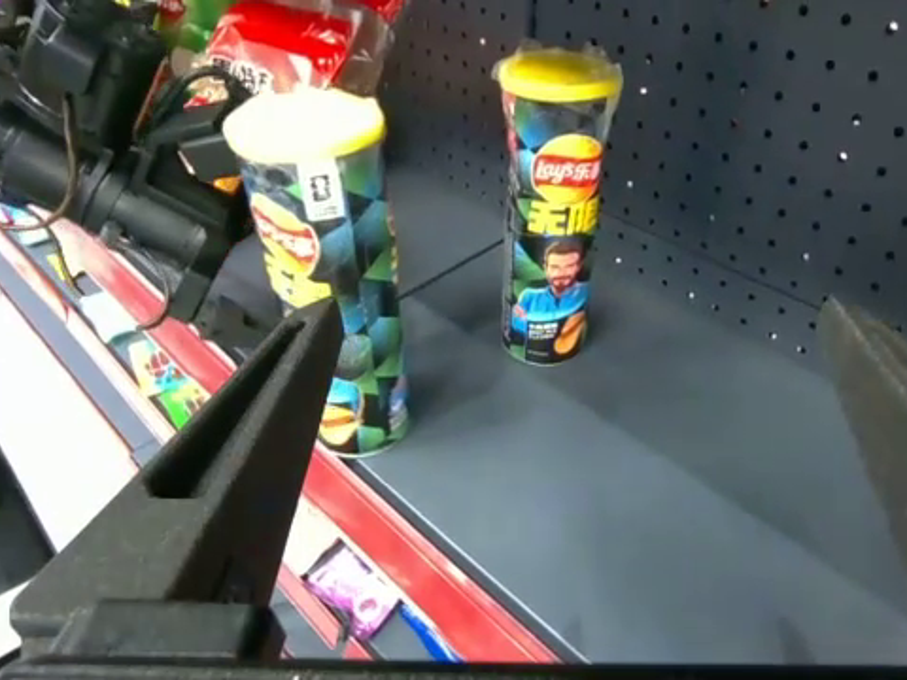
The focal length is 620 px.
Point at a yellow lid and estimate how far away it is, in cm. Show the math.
Location: (558, 76)
Opposite edges: (498, 70), (620, 81)
Size in pixels = √((620 - 498)² + (81 - 70)²) = 122 px
Physical size ≈ 6.7 cm
Depth = focal length · physical size / size in pixels = 620 · 6.7 / 122 = 34.0 cm
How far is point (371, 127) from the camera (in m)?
0.241
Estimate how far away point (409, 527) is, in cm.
36.3
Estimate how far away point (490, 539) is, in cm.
35.5
